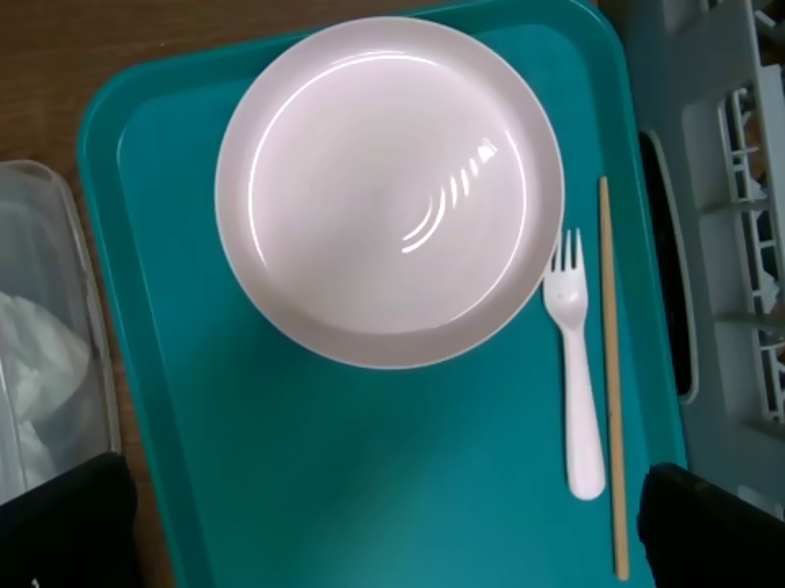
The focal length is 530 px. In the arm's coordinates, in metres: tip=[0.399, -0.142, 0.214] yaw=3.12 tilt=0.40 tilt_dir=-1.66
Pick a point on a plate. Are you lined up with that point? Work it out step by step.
Plate: at (388, 187)
Going straight down, the gripper lands at: (377, 333)
Error right in the picture ≈ 0.005 m
Error up in the picture ≈ 0.082 m
Picture right, in the arm's axes = (cos(yaw), sin(yaw)) = (cos(3.12), sin(3.12)) = (-1.000, 0.022)
Picture up, in the arm's axes = (-sin(yaw), cos(yaw)) = (-0.022, -1.000)
Move = error right × picture right + error up × picture up = 0.005 × (-1.000, 0.022) + 0.082 × (-0.022, -1.000) = (-0.007, -0.082) m
Target = tip + move = (0.399, -0.142) + (-0.007, -0.082) = (0.392, -0.224) m
Length of the move = √((-0.007)² + (-0.082)²) = 0.082 m
Lined up (within 0.02 m)? 0.082 ≥ 0.02, so no
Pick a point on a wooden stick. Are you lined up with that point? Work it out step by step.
Wooden stick: at (609, 360)
Going straight down, the gripper lands at: (377, 333)
Error right in the picture ≈ 0.135 m
Error up in the picture ≈ -0.016 m
Picture right, in the arm's axes = (cos(yaw), sin(yaw)) = (cos(3.12), sin(3.12)) = (-1.000, 0.022)
Picture up, in the arm's axes = (-sin(yaw), cos(yaw)) = (-0.022, -1.000)
Move = error right × picture right + error up × picture up = 0.135 × (-1.000, 0.022) + (-0.016) × (-0.022, -1.000) = (-0.135, 0.019) m
Target = tip + move = (0.399, -0.142) + (-0.135, 0.019) = (0.264, -0.123) m
Length of the move = √((-0.135)² + 0.019²) = 0.136 m
Lined up (within 0.02 m)? 0.136 ≥ 0.02, so no
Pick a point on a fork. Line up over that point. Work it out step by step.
Fork: at (576, 376)
Going straight down, the gripper lands at: (377, 333)
Error right in the picture ≈ 0.114 m
Error up in the picture ≈ -0.025 m
Picture right, in the arm's axes = (cos(yaw), sin(yaw)) = (cos(3.12), sin(3.12)) = (-1.000, 0.022)
Picture up, in the arm's axes = (-sin(yaw), cos(yaw)) = (-0.022, -1.000)
Move = error right × picture right + error up × picture up = 0.114 × (-1.000, 0.022) + (-0.025) × (-0.022, -1.000) = (-0.113, 0.028) m
Target = tip + move = (0.399, -0.142) + (-0.113, 0.028) = (0.286, -0.114) m
Length of the move = √((-0.113)² + 0.028²) = 0.116 m
Lined up to begin with (within 0.02 m)? 0.116 ≥ 0.02, so no
